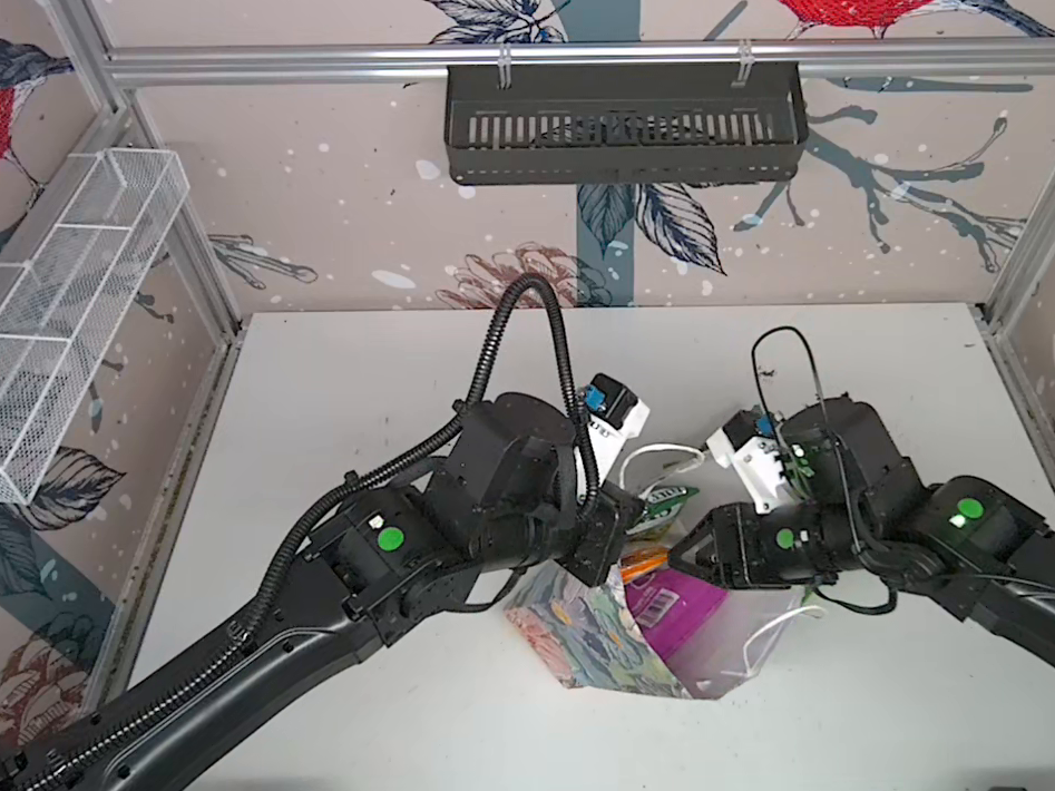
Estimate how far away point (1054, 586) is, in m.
0.485
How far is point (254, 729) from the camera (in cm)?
45.2
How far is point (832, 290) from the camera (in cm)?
124.9
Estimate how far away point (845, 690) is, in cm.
86.9
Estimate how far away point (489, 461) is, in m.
0.492
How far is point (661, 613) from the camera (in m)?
0.788
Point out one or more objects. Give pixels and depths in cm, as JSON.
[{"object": "black wire basket", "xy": [525, 130], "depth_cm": 95.2}]
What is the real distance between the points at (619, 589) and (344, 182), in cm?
72.2
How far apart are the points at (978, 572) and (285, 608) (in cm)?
41.0
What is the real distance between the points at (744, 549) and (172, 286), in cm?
92.1
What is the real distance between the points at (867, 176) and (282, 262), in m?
0.844
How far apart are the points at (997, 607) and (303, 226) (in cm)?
99.9
